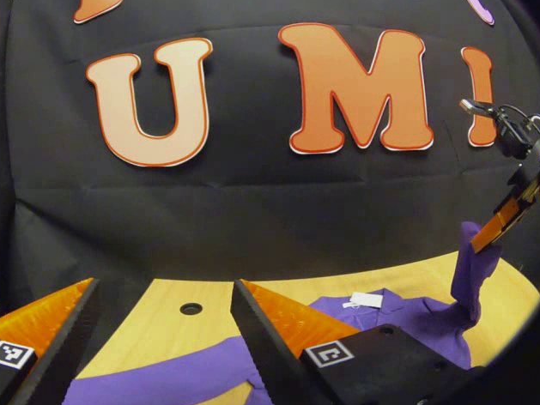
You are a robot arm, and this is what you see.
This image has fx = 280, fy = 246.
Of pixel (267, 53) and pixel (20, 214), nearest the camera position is pixel (267, 53).
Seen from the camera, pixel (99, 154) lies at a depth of 19.1 cm.
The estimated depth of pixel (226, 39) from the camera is 16.1 cm.
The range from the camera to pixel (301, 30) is 16.3 cm.
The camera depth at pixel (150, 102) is 17.8 cm.
